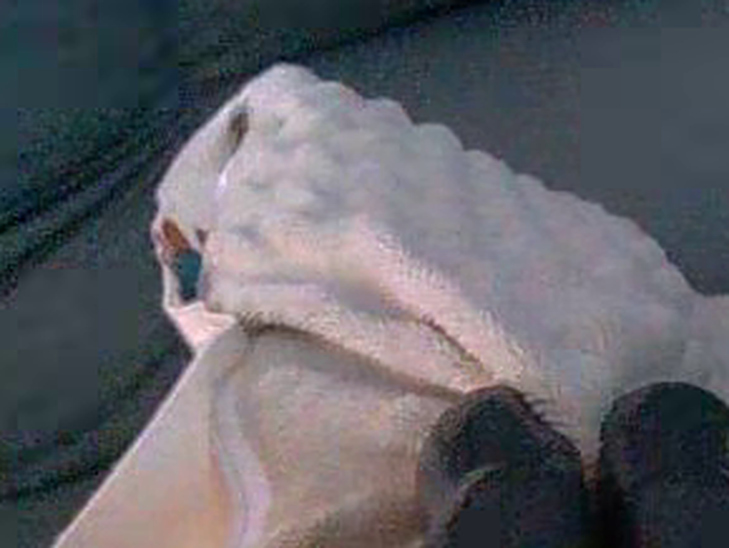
**Question:** From where the camera stands, is the spot at (21, 428) or the spot at (328, 207) closer? Reply in plain English.
**Answer:** The nearer to the camera, of the spot at (21, 428) and the spot at (328, 207), is the spot at (328, 207).

**Question:** Compute the depth difference, the spot at (705, 96) minus the spot at (242, 280). No need to be exact. Reply in plain English.
**Answer:** Taking the spot at (242, 280) as the reference, the spot at (705, 96) is farther away by 18 in.

**Question:** Please compute the straight-line distance between the spot at (86, 36) and the spot at (328, 207). No need to be exact. Reply in plain English.
**Answer:** The actual distance between the spot at (86, 36) and the spot at (328, 207) is close to 22 in.

**Question:** How far back from the lens is the spot at (86, 36)? No need to be exact. Reply in plain English.
**Answer:** In this image, the depth of the spot at (86, 36) is roughly 26 in.

